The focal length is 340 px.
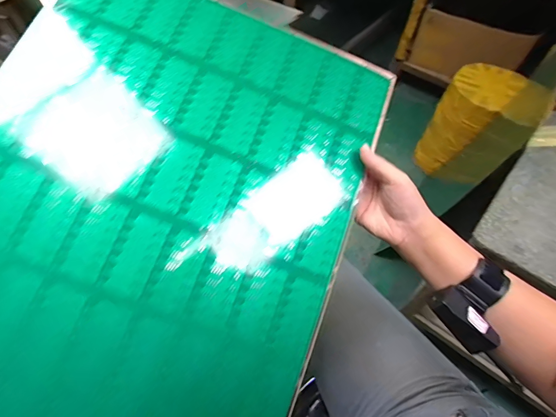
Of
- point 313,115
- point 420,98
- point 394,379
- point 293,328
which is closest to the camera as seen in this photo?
point 293,328

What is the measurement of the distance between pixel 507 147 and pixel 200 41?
3.765ft

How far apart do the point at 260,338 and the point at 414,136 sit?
134.2 centimetres

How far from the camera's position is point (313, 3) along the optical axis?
1928mm

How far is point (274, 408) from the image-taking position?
353 mm

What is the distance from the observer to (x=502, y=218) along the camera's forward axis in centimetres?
65.5

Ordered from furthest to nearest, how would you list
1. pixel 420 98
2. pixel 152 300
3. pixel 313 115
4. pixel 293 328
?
pixel 420 98
pixel 313 115
pixel 293 328
pixel 152 300

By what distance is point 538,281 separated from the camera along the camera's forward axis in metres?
0.597

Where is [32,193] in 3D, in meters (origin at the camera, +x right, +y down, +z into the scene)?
(-0.240, -0.015, 0.316)

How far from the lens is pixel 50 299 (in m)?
0.302

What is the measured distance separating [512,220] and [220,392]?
59.8cm

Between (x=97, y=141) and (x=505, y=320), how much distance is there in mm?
459

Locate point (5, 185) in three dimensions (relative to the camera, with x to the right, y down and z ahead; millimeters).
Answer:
(-263, -22, 310)

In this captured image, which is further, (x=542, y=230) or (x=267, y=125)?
(x=542, y=230)

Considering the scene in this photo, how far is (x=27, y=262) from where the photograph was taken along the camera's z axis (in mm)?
303

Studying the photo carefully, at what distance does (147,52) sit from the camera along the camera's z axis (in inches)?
14.50

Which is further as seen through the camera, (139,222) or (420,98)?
(420,98)

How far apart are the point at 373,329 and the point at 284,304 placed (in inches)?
8.90

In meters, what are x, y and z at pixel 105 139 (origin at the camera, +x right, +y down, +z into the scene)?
(-0.178, -0.071, 0.340)

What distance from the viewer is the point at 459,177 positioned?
135.9 centimetres

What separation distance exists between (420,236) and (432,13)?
137.5 cm

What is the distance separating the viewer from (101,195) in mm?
328

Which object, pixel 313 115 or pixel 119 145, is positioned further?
pixel 313 115
